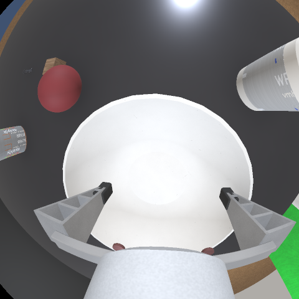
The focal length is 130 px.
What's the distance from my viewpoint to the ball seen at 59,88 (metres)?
0.102 metres, roughly.
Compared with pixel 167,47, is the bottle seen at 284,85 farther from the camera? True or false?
False
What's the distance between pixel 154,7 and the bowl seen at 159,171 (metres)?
Roughly 0.225 metres in a straight line.
